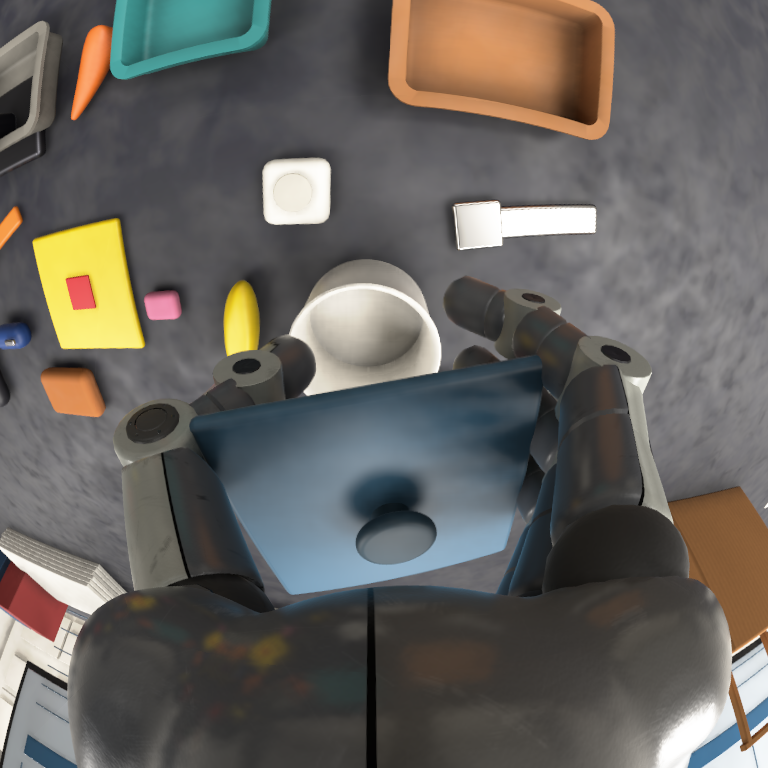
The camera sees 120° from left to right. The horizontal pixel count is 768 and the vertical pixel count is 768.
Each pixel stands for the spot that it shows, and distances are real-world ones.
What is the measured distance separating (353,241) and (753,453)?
2.597 feet

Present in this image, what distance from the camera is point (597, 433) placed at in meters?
0.062

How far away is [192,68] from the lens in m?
0.178

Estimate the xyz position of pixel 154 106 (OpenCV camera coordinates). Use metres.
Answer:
(-0.181, -0.219, 0.191)

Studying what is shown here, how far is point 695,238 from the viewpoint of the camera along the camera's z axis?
249 mm

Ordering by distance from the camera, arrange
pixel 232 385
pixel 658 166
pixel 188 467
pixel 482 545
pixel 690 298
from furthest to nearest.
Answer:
pixel 690 298 → pixel 658 166 → pixel 482 545 → pixel 232 385 → pixel 188 467

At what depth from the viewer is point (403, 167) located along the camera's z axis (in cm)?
23.6

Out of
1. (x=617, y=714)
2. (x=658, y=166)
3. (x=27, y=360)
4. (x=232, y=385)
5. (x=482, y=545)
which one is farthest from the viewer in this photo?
(x=27, y=360)

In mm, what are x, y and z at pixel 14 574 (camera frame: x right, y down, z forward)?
(-1132, 583, 600)

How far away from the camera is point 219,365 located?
0.126m

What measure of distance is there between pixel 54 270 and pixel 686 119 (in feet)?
2.020

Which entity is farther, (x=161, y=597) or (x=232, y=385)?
(x=232, y=385)

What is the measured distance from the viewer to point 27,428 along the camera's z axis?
38.1cm

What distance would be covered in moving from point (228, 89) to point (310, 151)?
3.36 inches

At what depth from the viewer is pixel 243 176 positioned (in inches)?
9.21

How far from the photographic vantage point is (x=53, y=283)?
25.8 centimetres

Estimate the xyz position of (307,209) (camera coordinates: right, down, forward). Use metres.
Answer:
(-0.054, -0.123, 0.236)

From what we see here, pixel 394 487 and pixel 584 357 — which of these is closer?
pixel 584 357

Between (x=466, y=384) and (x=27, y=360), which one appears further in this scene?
(x=27, y=360)

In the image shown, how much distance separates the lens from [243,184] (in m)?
0.238

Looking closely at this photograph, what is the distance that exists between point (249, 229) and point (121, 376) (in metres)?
0.226

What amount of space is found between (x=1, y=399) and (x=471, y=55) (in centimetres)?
66.8

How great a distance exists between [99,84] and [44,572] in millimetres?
1068
